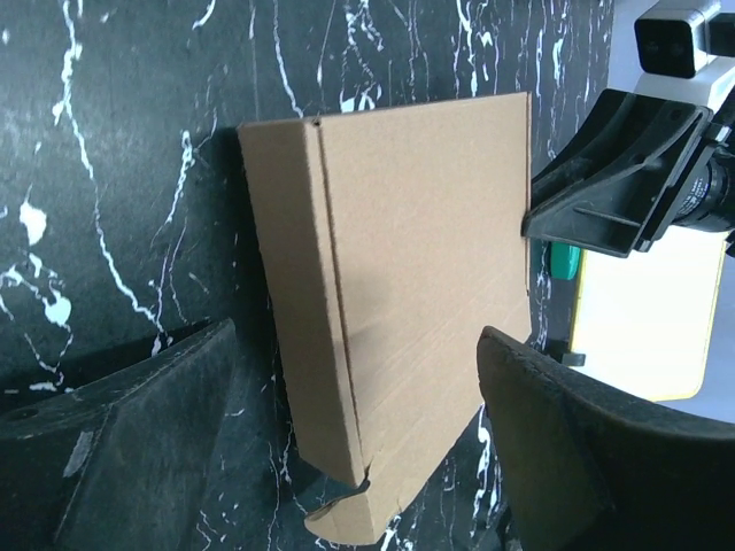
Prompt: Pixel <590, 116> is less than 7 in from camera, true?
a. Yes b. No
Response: b

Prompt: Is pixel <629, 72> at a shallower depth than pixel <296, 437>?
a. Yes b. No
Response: b

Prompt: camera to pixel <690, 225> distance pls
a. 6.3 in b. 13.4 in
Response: b

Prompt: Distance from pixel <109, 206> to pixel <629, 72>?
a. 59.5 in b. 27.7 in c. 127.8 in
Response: b

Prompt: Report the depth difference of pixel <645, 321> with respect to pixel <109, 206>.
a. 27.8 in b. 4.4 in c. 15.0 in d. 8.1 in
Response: c

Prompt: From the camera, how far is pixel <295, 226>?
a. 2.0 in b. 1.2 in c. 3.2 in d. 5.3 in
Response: d

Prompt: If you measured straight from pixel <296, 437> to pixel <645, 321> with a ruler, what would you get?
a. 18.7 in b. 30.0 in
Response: a

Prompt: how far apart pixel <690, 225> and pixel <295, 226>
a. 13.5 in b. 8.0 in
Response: a

